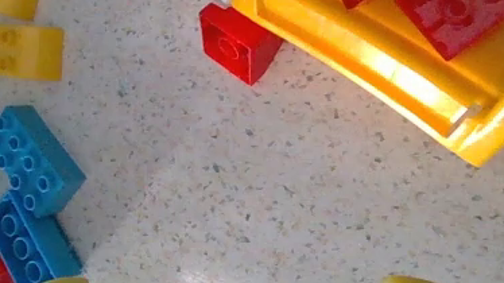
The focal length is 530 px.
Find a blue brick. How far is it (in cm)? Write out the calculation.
Pixel: (42, 170)
Endpoints: (8, 177), (57, 141)
Span in pixels = sqrt((57 - 8)**2 + (177 - 141)**2) = 61 px
True span ~ 3.4 cm
Distance = focal length * true span / span in pixels = 530 * 3.4 / 61 = 29.5 cm
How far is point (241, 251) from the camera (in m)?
0.267
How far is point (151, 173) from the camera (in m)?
0.291
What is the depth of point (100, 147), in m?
0.308
